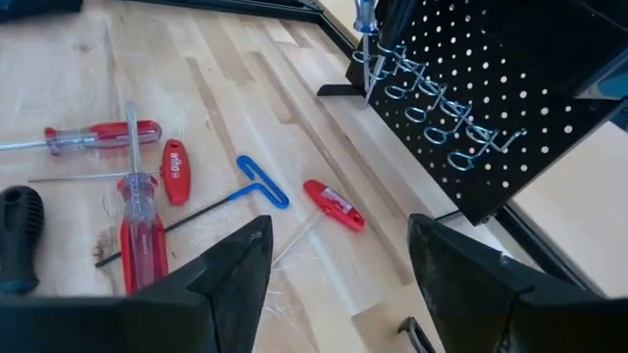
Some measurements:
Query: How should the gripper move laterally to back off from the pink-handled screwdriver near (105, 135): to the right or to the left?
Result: right
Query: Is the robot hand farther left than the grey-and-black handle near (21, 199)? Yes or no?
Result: no
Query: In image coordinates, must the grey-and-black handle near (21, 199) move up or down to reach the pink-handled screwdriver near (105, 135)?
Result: up
